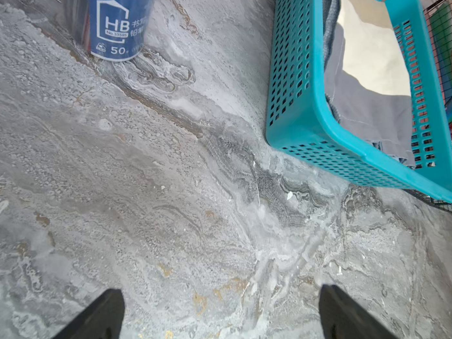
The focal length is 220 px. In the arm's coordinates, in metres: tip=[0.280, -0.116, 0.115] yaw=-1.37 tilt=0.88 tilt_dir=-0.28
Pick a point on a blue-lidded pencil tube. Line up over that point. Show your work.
Blue-lidded pencil tube: at (114, 16)
Spot straight below the gripper: (162, 265)
Error right in the image ~ -0.059 m
Error up in the image ~ 0.165 m
Image right, in the arm's axes = (cos(yaw), sin(yaw)) = (cos(-1.37), sin(-1.37)) = (0.199, -0.980)
Image up, in the arm's axes = (-sin(yaw), cos(yaw)) = (0.980, 0.199)
Move = error right * image right + error up * image up = -0.059 * (0.199, -0.980) + 0.165 * (0.980, 0.199) = (0.150, 0.091) m
Target = tip + move = (0.280, -0.116) + (0.150, 0.091) = (0.430, -0.025) m
Distance to move = sqrt(0.150**2 + 0.091**2) = 0.175 m
Lined up to begin with (within 0.02 m)? 0.175 >= 0.02, so no
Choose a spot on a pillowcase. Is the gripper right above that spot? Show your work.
Pillowcase: at (370, 66)
Spot straight below the gripper: (162, 265)
Error right in the image ~ 0.250 m
Error up in the image ~ 0.232 m
Image right, in the arm's axes = (cos(yaw), sin(yaw)) = (cos(-1.37), sin(-1.37)) = (0.199, -0.980)
Image up, in the arm's axes = (-sin(yaw), cos(yaw)) = (0.980, 0.199)
Move = error right * image right + error up * image up = 0.250 * (0.199, -0.980) + 0.232 * (0.980, 0.199) = (0.277, -0.199) m
Target = tip + move = (0.280, -0.116) + (0.277, -0.199) = (0.557, -0.315) m
Distance to move = sqrt(0.277**2 + (-0.199)**2) = 0.341 m
Lined up (within 0.02 m)? 0.341 >= 0.02, so no
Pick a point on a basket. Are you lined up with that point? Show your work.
Basket: at (295, 72)
Spot straight below the gripper: (162, 265)
Error right in the image ~ 0.108 m
Error up in the image ~ 0.173 m
Image right, in the arm's axes = (cos(yaw), sin(yaw)) = (cos(-1.37), sin(-1.37)) = (0.199, -0.980)
Image up, in the arm's axes = (-sin(yaw), cos(yaw)) = (0.980, 0.199)
Move = error right * image right + error up * image up = 0.108 * (0.199, -0.980) + 0.173 * (0.980, 0.199) = (0.191, -0.071) m
Target = tip + move = (0.280, -0.116) + (0.191, -0.071) = (0.471, -0.187) m
Distance to move = sqrt(0.191**2 + (-0.071)**2) = 0.204 m
Lined up (within 0.02 m)? 0.204 >= 0.02, so no
